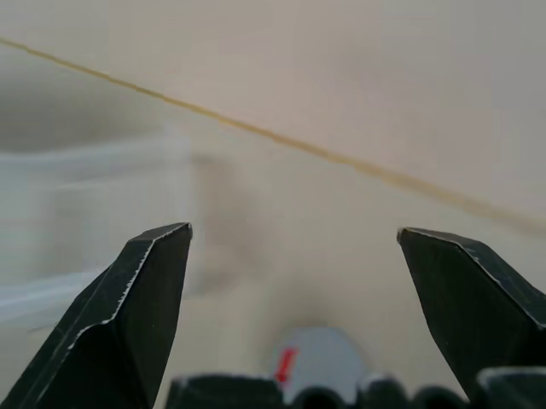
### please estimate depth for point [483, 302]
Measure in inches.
2.6 inches

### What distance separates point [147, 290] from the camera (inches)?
2.7 inches

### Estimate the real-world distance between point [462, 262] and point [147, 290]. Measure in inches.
2.6 inches

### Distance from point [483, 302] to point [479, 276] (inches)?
0.2 inches

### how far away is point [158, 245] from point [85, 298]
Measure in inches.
0.7 inches

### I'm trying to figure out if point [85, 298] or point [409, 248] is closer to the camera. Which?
Point [85, 298]

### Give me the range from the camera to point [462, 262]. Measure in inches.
2.8 inches

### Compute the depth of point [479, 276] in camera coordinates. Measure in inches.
2.6 inches

